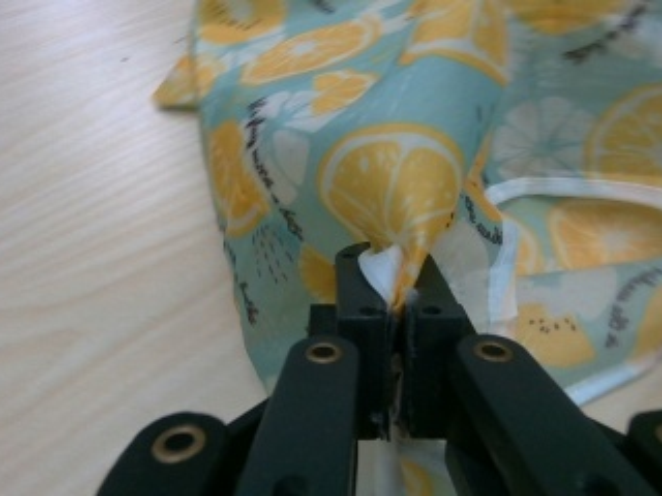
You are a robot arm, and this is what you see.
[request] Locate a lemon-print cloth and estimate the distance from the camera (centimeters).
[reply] (545, 156), 19.9 cm
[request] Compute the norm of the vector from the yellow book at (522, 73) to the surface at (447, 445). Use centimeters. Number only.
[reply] not visible
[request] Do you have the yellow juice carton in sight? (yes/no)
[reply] no
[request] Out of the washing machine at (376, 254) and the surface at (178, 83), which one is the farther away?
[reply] can't see any washing machine
